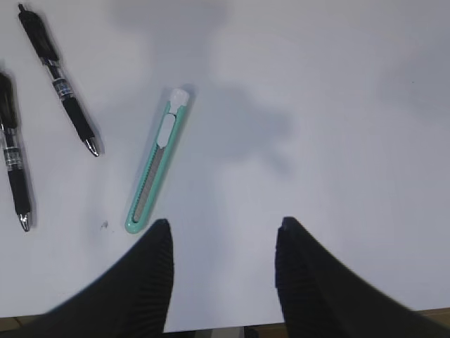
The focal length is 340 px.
1. how far is it the pen located at [31, 22] to the green utility knife located at [152, 177]
Use a full sentence.
The distance from the pen located at [31, 22] to the green utility knife located at [152, 177] is 168 mm.
2. Does the width of the green utility knife exceed 30 mm? True or false?
false
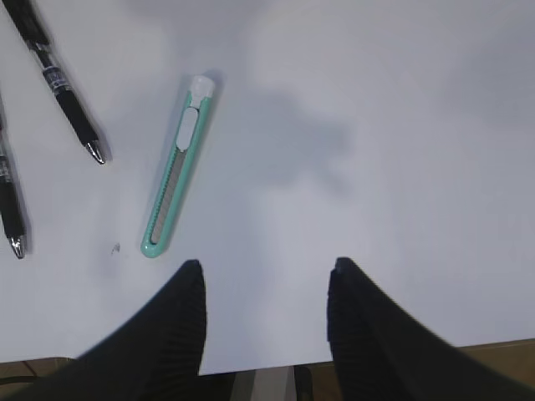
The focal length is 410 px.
3. how far is it the black pen located at [22, 16] to the green utility knife located at [168, 202]
Use a full sentence.
The distance from the black pen located at [22, 16] to the green utility knife located at [168, 202] is 159 mm.
